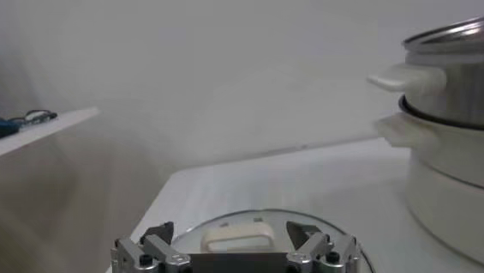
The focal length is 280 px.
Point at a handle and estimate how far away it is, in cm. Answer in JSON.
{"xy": [421, 80], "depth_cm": 26.1}
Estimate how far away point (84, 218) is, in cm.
85.4
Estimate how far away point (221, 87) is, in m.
0.651
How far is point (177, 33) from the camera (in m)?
0.621
